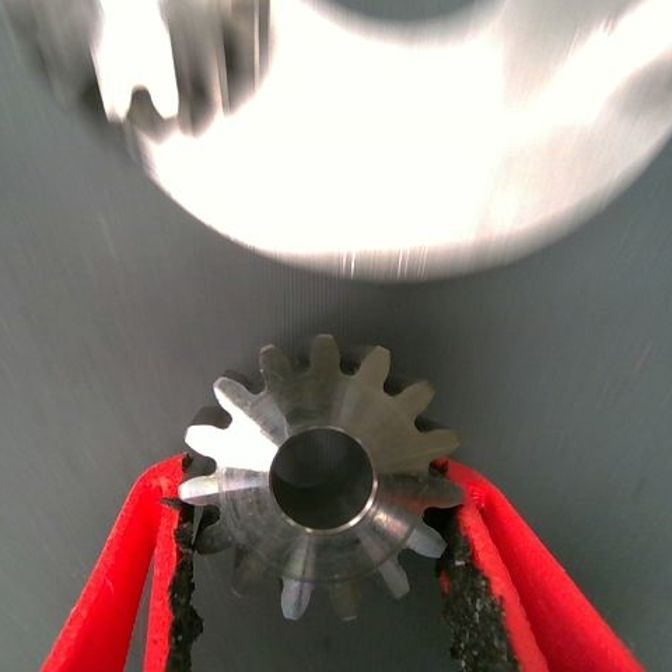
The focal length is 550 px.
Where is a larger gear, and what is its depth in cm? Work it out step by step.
Position in the image: (353, 469)
Opposite edges: (271, 575), (386, 351)
Apparent size = sqrt((386 - 271)^2 + (575 - 351)^2) = 252 px
True size ≈ 3.7 cm
Distance = focal length * true size / apparent size = 550 * 3.7 / 252 = 8.1 cm
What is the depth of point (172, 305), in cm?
12.0
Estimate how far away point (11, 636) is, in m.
0.122
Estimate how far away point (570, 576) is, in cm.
12.3
